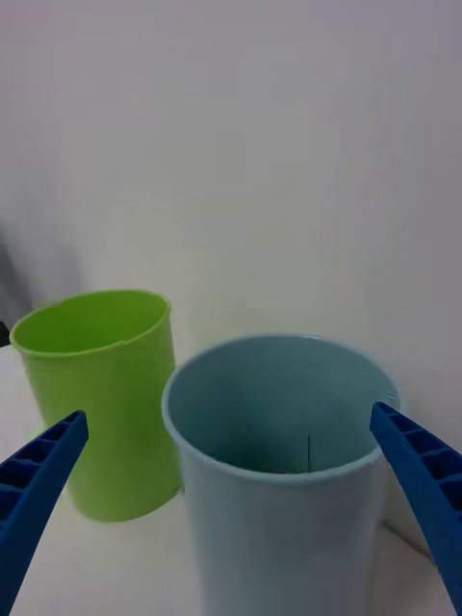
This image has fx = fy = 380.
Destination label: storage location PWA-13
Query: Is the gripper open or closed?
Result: Open
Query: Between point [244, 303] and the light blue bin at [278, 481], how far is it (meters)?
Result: 0.311
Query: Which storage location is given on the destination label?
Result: The storage location is PWA-13.
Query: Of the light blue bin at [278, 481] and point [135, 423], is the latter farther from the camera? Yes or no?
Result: yes
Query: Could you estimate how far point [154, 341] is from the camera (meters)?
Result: 0.375
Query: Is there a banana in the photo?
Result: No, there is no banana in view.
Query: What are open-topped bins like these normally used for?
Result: Holding rubbish or small items
